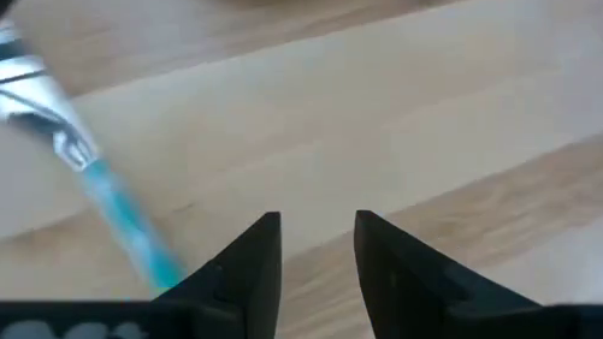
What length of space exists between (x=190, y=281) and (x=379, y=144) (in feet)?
0.437

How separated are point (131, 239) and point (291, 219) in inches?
2.62

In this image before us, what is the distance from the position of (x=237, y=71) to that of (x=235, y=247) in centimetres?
9.9

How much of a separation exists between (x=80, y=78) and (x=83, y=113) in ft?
0.043

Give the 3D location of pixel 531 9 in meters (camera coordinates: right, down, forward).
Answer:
(0.119, -0.084, 0.204)

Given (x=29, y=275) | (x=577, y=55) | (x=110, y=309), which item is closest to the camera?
(x=110, y=309)

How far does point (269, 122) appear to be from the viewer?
166 mm

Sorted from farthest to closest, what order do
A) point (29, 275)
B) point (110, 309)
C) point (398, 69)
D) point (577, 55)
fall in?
point (577, 55) → point (398, 69) → point (29, 275) → point (110, 309)

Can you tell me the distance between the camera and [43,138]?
141 mm

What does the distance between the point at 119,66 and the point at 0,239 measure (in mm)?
78

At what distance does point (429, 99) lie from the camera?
18.9 cm

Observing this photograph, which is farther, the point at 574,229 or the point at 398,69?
the point at 574,229

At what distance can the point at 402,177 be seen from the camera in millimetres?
188

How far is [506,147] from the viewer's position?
0.205m

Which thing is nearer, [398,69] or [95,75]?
[95,75]

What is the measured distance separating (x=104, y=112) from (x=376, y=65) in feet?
0.387

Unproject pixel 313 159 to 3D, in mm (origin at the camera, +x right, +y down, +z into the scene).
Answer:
(5, -5, 174)

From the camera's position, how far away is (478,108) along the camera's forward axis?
7.80 inches

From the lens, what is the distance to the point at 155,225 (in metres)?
0.156

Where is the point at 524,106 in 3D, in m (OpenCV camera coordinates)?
(0.117, -0.033, 0.207)

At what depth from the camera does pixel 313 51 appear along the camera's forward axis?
0.170 m

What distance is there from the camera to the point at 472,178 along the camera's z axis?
7.88 inches

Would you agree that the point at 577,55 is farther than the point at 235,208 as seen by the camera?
Yes
